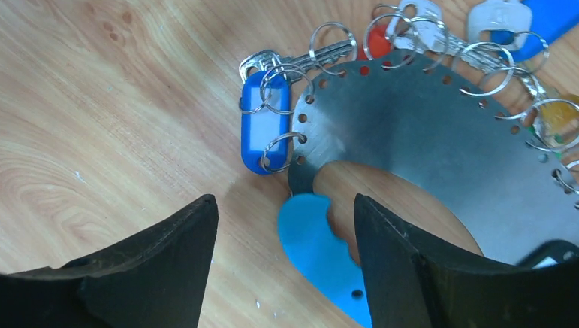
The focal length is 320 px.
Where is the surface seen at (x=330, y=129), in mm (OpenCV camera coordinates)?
(19, -16, 149)

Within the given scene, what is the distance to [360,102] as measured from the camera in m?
0.146

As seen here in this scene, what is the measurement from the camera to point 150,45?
15.4 centimetres

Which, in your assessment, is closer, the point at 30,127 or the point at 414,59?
the point at 414,59

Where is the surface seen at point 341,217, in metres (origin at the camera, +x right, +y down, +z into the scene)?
(0.026, 0.027, 0.162)

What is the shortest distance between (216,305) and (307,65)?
0.443ft

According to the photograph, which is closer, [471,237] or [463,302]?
[463,302]

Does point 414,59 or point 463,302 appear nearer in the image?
point 463,302

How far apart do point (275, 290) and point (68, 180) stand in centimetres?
12.5

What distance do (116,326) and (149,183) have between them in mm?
112

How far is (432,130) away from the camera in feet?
0.482

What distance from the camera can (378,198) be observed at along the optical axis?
0.159 meters

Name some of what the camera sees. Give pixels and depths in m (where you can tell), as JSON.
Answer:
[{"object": "white-headed key", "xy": [500, 12], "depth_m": 0.138}, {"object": "blue-tagged key", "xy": [256, 129], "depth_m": 0.152}, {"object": "keyring", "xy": [484, 59]}, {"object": "bright blue curved band", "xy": [312, 245]}]

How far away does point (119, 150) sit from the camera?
16.4cm

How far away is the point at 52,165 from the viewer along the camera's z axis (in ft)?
0.552

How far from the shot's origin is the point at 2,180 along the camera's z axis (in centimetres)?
17.2

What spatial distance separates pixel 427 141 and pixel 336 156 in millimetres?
42

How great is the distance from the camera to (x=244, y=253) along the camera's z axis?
169mm
